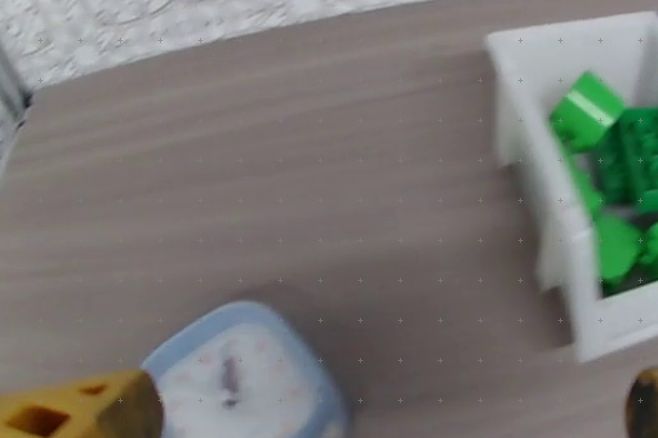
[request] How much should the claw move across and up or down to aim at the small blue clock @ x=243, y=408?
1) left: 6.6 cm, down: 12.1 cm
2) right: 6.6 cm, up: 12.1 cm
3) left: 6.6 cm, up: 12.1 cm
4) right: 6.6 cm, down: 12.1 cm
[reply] 1)
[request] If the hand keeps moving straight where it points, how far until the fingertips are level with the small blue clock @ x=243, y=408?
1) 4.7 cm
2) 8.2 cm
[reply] 2)
